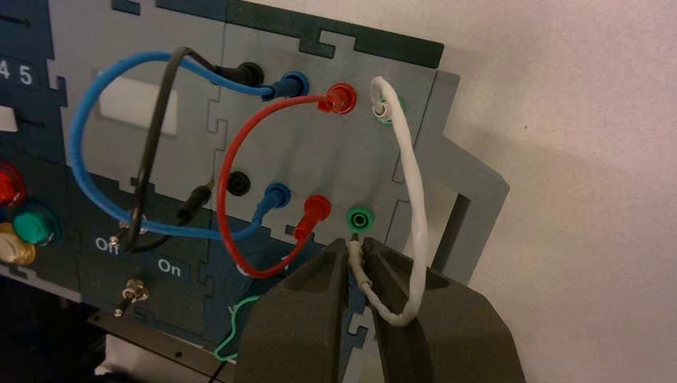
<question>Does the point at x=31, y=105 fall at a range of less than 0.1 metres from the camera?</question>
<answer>No</answer>
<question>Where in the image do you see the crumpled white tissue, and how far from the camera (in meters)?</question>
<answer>Crumpled white tissue not visible</answer>
